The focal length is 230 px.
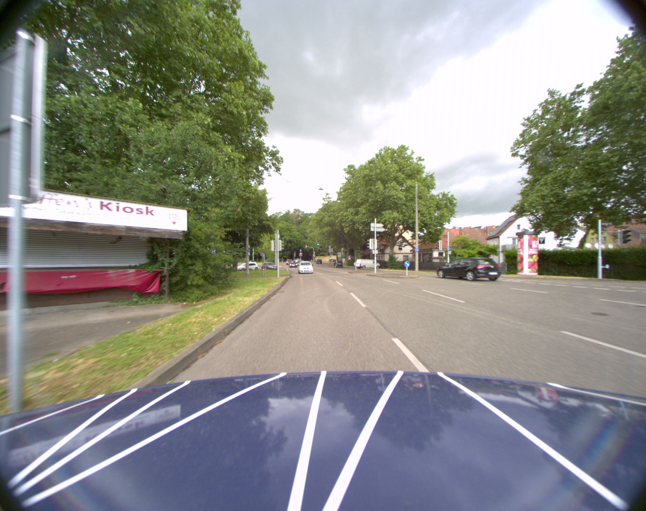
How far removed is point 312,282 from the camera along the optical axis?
16433mm

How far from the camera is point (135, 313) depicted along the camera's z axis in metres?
6.59

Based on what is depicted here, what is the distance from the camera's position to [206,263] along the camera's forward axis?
8268 mm

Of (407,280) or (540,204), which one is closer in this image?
(407,280)

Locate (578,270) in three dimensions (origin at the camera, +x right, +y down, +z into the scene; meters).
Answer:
(29.66, 1.50, 26.44)

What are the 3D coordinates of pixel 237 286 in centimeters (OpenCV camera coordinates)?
(-514, 169, 1348)

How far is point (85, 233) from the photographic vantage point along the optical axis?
5.10m

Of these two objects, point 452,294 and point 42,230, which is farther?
point 452,294

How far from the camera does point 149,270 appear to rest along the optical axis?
7.05 m

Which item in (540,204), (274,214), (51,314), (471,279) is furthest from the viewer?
(274,214)

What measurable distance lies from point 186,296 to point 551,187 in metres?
27.0

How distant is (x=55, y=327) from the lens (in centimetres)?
531

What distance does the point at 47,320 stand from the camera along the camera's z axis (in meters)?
5.74

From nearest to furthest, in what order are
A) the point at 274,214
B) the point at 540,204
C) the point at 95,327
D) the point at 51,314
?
the point at 95,327 → the point at 51,314 → the point at 540,204 → the point at 274,214

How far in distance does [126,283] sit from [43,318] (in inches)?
72.3

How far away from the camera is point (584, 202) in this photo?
17.3m

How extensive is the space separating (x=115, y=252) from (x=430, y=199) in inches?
1566

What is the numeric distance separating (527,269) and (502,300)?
16.9 m

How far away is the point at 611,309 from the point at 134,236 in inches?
517

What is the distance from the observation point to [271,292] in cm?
1101

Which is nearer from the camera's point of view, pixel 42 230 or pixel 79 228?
pixel 42 230

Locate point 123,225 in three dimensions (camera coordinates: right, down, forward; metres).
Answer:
(-4.91, -0.79, 5.56)

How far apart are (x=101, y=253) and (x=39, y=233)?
6.31ft
